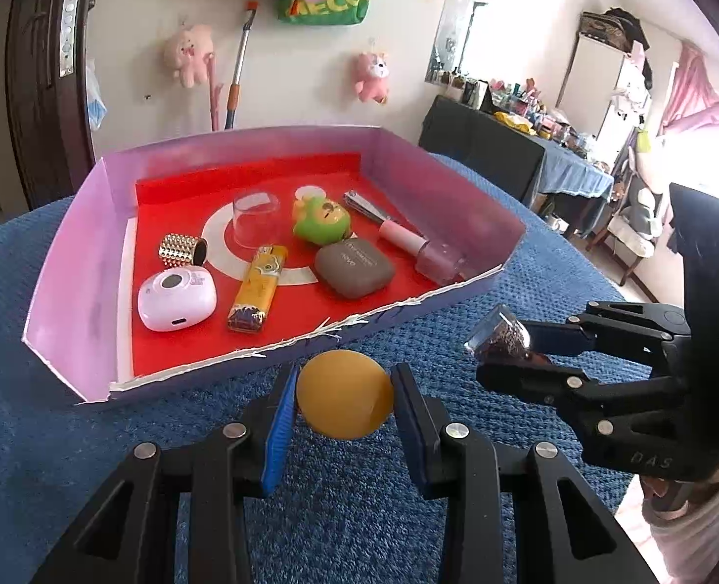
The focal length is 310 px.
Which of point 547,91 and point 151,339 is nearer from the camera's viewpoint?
point 151,339

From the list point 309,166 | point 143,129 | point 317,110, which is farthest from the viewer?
point 317,110

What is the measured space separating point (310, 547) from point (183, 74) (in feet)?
3.82

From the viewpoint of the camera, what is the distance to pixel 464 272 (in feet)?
0.85

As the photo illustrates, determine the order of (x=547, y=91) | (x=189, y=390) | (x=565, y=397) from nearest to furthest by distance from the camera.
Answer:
(x=565, y=397), (x=189, y=390), (x=547, y=91)

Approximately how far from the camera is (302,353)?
0.522ft

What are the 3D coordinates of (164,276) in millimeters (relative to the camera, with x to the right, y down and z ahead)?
(-118, -9, 159)

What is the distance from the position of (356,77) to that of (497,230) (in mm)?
1196

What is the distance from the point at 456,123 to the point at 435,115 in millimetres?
144

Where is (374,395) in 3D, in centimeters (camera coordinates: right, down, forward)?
(0.6, 4.0, 11.2)

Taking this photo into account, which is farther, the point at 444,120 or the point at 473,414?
the point at 444,120

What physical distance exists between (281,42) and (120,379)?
47.65 inches

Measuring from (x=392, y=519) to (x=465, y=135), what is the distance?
1.44m

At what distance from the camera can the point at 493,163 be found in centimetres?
112.3

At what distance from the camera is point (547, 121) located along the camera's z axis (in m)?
1.34

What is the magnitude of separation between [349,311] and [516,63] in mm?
2046

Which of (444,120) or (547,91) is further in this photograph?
(547,91)

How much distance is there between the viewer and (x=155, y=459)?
0.191 ft

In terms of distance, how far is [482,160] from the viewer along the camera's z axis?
45.99 inches

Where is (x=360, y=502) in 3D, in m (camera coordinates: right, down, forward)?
(0.002, 0.099, 0.119)

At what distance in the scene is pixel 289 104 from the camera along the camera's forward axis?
40.67 inches

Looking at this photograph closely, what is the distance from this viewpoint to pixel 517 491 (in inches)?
2.50

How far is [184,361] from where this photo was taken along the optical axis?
0.15 metres
